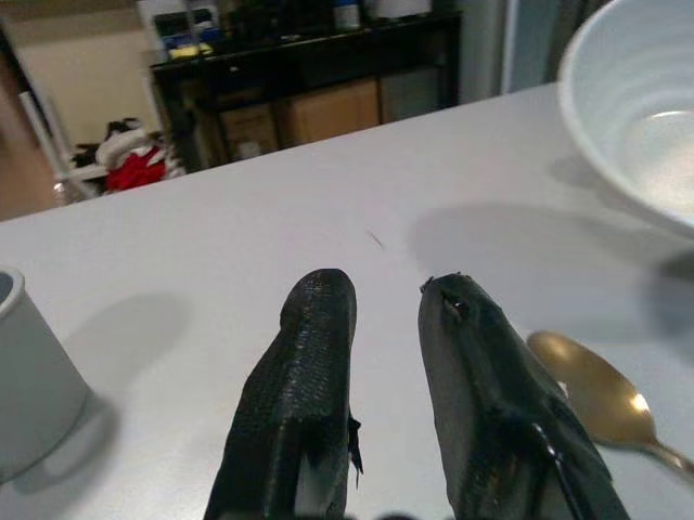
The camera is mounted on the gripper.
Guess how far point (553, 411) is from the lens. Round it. 6 cm.
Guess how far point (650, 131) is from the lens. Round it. 26 cm.
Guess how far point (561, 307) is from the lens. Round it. 27 cm.
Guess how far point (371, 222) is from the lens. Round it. 40 cm.
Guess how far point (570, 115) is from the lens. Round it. 22 cm.
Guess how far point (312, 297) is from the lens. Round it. 8 cm.
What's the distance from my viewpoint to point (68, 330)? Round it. 31 cm.
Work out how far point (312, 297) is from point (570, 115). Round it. 19 cm.
